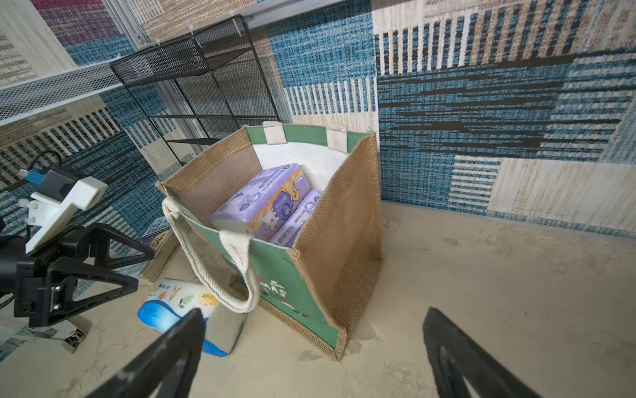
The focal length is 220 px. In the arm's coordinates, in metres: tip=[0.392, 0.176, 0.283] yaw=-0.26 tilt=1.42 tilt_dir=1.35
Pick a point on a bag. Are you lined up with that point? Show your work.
Bag: at (312, 282)
Spot straight below the gripper: below the picture
Gap right in the picture: about -0.022 m
Gap up in the picture: about 0.077 m
Picture right, in the arm's axes = (cos(yaw), sin(yaw)) = (cos(-0.26), sin(-0.26)) = (0.966, -0.257)
Picture up, in the arm's axes = (-sin(yaw), cos(yaw)) = (0.257, 0.966)
Move = gap right * picture right + gap up * picture up = -0.022 * (0.966, -0.257) + 0.077 * (0.257, 0.966) = (-0.001, 0.080) m
New position = tip + move = (0.392, 0.176) + (-0.001, 0.080) = (0.391, 0.256) m
Distance to move = sqrt((-0.001)^2 + 0.080^2) = 0.080 m
Lined up (within 0.02 m)? 0.080 >= 0.02, so no
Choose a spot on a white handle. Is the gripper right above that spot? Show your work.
White handle: at (235, 241)
Spot straight below the gripper: below the picture
Gap right in the picture: about -0.080 m
Gap up in the picture: about 0.090 m
Picture right, in the arm's axes = (cos(yaw), sin(yaw)) = (cos(-0.26), sin(-0.26)) = (0.966, -0.257)
Picture up, in the arm's axes = (-sin(yaw), cos(yaw)) = (0.257, 0.966)
Move = gap right * picture right + gap up * picture up = -0.080 * (0.966, -0.257) + 0.090 * (0.257, 0.966) = (-0.054, 0.107) m
New position = tip + move = (0.392, 0.176) + (-0.054, 0.107) = (0.338, 0.283) m
Distance to move = sqrt((-0.054)^2 + 0.107^2) = 0.120 m
Lined up (within 0.02 m)? 0.120 >= 0.02, so no
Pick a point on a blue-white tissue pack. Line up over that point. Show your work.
Blue-white tissue pack: at (177, 296)
Spot straight below the gripper: below the picture
Gap right in the picture: about -0.258 m
Gap up in the picture: about 0.148 m
Picture right, in the arm's axes = (cos(yaw), sin(yaw)) = (cos(-0.26), sin(-0.26)) = (0.966, -0.257)
Picture up, in the arm's axes = (-sin(yaw), cos(yaw)) = (0.257, 0.966)
Move = gap right * picture right + gap up * picture up = -0.258 * (0.966, -0.257) + 0.148 * (0.257, 0.966) = (-0.211, 0.209) m
New position = tip + move = (0.392, 0.176) + (-0.211, 0.209) = (0.181, 0.385) m
Distance to move = sqrt((-0.211)^2 + 0.209^2) = 0.297 m
Already lined up (within 0.02 m)? 0.297 >= 0.02, so no
